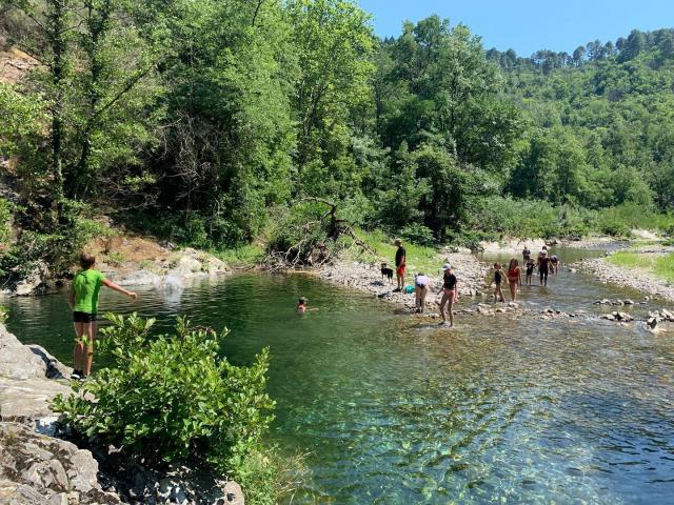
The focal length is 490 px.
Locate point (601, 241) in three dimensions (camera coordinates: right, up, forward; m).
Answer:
(37.28, 1.56, 69.62)

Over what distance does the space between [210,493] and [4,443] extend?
2.11 metres

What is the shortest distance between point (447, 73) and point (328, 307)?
46742mm

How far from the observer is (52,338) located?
14461 millimetres

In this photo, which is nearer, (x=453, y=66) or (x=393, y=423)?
(x=393, y=423)

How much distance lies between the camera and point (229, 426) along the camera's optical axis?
220 inches

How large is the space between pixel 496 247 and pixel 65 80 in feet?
137

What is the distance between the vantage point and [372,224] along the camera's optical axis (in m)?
43.2

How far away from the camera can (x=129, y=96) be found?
84.8 ft

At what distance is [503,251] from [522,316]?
3361 centimetres

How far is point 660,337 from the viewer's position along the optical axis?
1559cm

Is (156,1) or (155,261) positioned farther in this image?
(156,1)

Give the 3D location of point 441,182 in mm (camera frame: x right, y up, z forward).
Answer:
(10030, 6703, 47344)

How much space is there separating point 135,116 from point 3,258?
10580 mm

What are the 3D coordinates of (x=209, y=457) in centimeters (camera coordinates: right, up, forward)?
(-145, -232, 561)

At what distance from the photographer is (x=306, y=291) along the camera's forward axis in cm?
2350

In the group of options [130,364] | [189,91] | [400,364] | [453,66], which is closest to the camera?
[130,364]

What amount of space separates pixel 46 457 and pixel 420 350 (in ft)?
35.4

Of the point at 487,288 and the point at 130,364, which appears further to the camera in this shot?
the point at 487,288

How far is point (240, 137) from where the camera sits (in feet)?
113

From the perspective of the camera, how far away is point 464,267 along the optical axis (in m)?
33.8

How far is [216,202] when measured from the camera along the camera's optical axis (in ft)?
116

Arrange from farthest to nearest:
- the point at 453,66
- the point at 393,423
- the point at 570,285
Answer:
the point at 453,66 → the point at 570,285 → the point at 393,423
